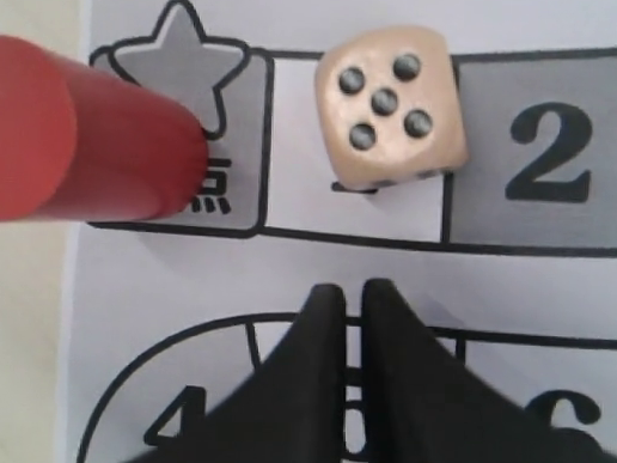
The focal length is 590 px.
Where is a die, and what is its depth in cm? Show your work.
Pixel: (384, 86)
Opposite edges: (372, 31), (405, 181)
Size in pixels = sqrt((405 - 372)^2 + (181 - 31)^2) = 154 px
Real size: about 3.1 cm
Distance = focal length * real size / size in pixels = 590 * 3.1 / 154 = 11.9 cm
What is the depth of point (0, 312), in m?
0.17
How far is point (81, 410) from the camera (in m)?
0.17
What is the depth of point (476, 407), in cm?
7.0
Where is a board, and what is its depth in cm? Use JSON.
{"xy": [554, 259], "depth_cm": 14.1}
